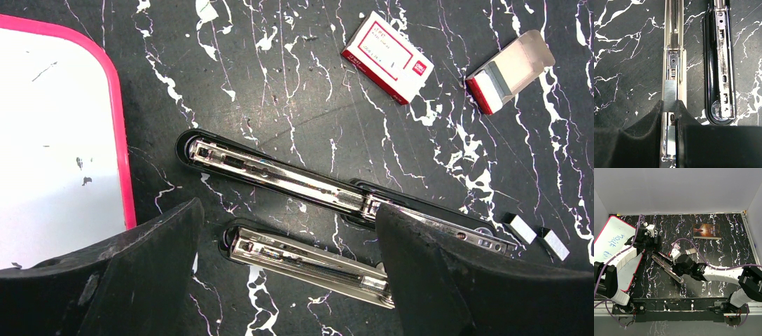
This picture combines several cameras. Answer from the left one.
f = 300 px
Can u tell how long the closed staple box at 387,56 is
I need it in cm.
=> It's about 7.0 centimetres long.
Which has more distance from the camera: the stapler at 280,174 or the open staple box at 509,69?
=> The farther one is the open staple box.
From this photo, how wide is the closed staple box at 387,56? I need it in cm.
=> Somewhere near 4.1 centimetres.
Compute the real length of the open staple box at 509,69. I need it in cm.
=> I'd guess 7.8 centimetres.
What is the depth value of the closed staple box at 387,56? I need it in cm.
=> About 23.9 centimetres.
